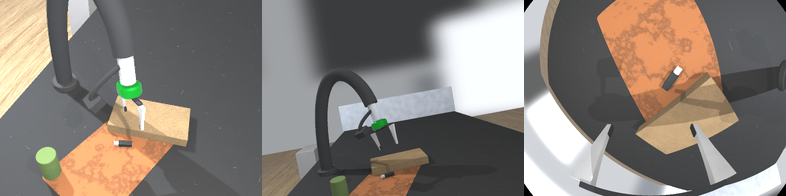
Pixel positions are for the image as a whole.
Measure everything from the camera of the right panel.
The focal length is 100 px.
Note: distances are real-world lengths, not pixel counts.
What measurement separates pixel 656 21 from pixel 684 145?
0.996ft

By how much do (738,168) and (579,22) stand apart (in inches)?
39.92

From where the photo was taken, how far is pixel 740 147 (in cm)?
23.8

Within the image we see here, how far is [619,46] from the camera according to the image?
0.19 m

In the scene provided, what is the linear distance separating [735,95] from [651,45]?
8.41 inches

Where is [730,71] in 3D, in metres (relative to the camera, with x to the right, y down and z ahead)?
(0.152, -0.053, 0.151)

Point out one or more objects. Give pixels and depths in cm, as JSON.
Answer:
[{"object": "plug", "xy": [672, 78], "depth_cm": 18.2}, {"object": "box", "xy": [686, 111], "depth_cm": 18.6}]

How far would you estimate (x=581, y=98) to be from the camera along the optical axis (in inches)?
13.47

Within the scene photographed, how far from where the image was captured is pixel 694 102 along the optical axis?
17.1 centimetres

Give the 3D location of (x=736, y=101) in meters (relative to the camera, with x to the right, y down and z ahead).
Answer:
(0.194, 0.009, 0.174)

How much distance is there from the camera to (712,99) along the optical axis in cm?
15.7

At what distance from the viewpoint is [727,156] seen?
0.912 ft

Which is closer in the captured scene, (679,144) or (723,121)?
(723,121)

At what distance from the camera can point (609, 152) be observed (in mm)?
578

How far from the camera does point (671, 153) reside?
1.131ft

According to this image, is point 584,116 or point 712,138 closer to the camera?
point 712,138

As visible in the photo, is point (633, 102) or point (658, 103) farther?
point (633, 102)

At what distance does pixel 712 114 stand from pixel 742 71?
0.12 metres
